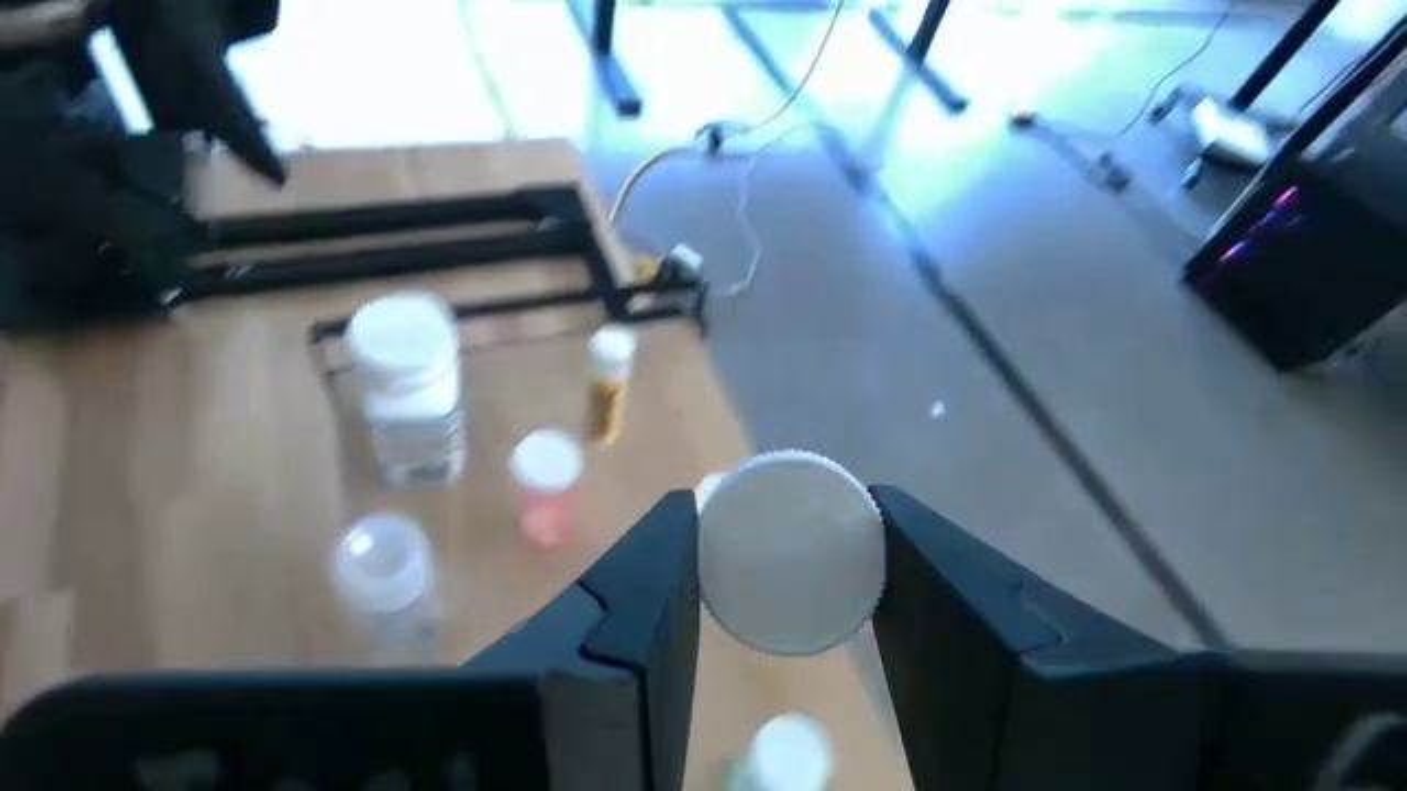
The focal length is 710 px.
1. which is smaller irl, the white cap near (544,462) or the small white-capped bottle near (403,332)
the white cap
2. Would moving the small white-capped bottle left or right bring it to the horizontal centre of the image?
right
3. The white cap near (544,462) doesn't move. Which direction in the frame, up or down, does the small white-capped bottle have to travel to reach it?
down
